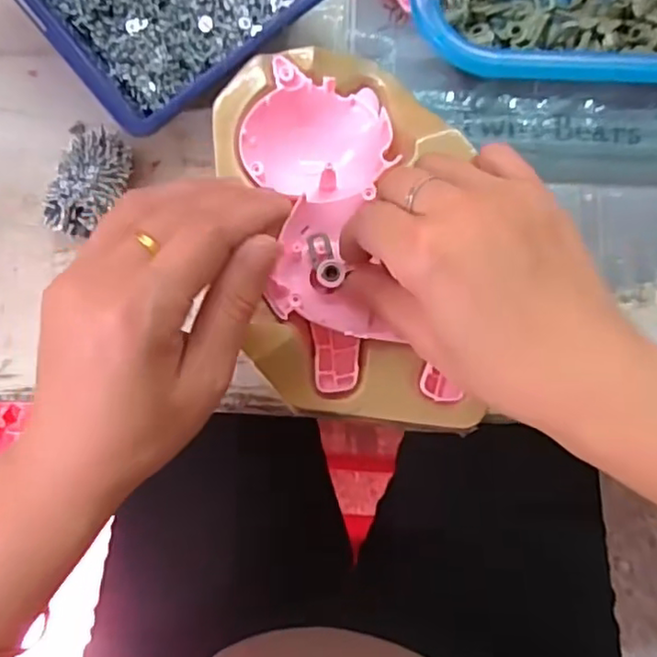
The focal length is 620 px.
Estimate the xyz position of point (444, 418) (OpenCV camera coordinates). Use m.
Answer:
(0.055, 0.042, 0.305)

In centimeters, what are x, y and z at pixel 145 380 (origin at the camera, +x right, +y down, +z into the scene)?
(-6.4, 1.7, 21.7)

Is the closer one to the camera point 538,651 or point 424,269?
point 424,269

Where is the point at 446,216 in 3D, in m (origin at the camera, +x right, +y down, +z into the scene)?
(0.042, -0.042, 0.227)

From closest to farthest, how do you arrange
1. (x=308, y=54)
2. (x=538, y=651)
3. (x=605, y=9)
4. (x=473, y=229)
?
(x=473, y=229) < (x=308, y=54) < (x=605, y=9) < (x=538, y=651)

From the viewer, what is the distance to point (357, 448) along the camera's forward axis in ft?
3.402

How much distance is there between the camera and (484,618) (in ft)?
1.717

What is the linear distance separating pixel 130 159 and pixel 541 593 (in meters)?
0.442

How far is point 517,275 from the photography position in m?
0.221

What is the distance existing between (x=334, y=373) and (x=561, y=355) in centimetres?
12.1

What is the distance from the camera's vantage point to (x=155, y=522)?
0.464 m

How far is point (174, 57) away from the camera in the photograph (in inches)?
12.78

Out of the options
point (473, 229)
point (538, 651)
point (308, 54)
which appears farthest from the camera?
point (538, 651)

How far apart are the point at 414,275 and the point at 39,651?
0.814 metres

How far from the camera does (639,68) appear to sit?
329 millimetres

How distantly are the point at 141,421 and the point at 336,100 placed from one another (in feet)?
0.606

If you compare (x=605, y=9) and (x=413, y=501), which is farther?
(x=413, y=501)

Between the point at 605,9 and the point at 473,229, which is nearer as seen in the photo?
the point at 473,229

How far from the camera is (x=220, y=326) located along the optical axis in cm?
23.1

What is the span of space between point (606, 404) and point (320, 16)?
0.259 m

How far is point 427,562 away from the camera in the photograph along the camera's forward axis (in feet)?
1.765

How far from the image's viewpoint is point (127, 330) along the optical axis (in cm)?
20.7

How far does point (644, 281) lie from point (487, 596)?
303 millimetres
